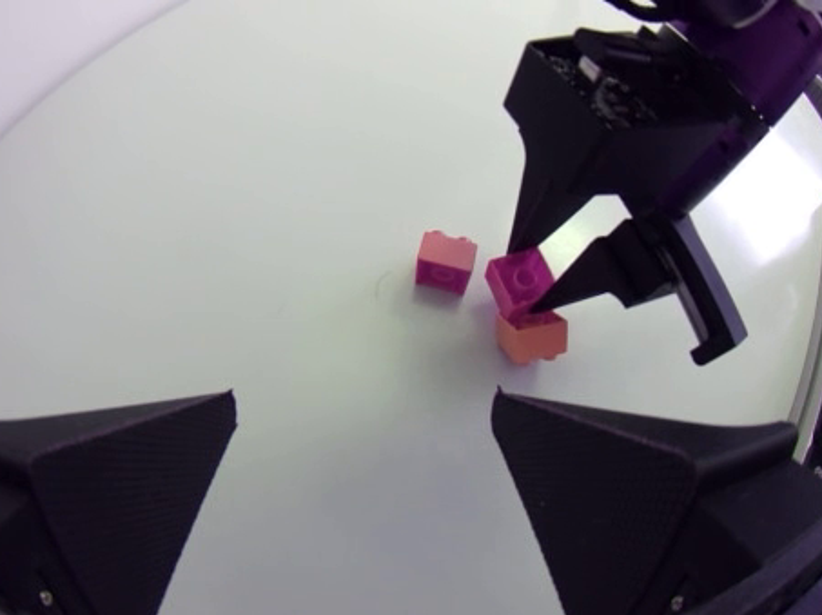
Q1. Estimate the width of the small pink brick near column 445, row 260: is it above 1.9 in? (Y/N)
A1. N.

Q2. As the camera sees it, how much left or right, up or down, and forward or back does the small pink brick near column 445, row 260 need to travel to get to the small orange duplo brick near column 534, row 338? I need it in inches.
A2. right by 1.7, then down by 1.6, then back by 0.9

